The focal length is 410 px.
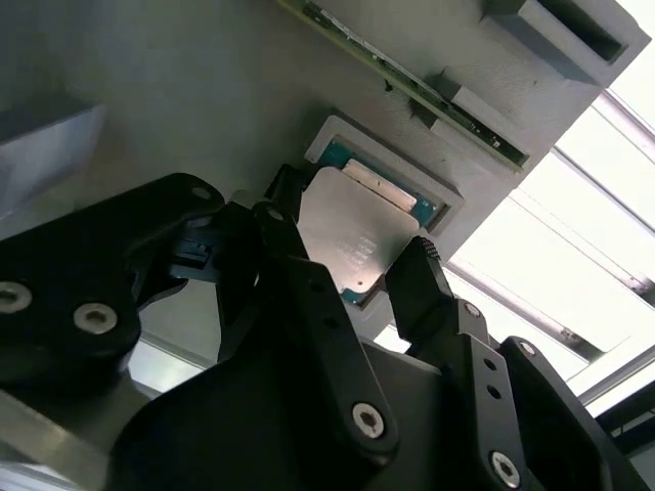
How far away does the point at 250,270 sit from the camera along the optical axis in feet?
0.357

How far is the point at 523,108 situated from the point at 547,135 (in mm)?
14

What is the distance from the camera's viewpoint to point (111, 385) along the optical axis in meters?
0.063

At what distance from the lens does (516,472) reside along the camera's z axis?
6.7 centimetres

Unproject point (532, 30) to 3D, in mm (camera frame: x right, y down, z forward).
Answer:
(56, -57, 108)

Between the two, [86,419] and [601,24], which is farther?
[601,24]

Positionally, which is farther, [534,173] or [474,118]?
[534,173]

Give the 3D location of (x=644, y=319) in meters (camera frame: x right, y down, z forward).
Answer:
(0.151, 0.037, 0.190)

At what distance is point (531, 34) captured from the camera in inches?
4.43

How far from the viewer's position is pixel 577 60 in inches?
4.33

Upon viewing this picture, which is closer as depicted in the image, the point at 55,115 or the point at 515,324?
the point at 55,115

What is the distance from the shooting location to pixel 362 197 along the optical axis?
5.49 inches

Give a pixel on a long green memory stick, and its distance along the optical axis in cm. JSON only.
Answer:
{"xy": [410, 87], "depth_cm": 11.4}

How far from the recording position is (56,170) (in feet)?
0.444

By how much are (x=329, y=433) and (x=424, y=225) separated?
0.331ft

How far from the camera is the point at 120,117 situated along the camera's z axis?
0.142 m

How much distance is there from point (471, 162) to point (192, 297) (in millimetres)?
129

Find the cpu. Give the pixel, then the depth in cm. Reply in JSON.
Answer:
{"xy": [353, 235], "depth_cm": 14.7}
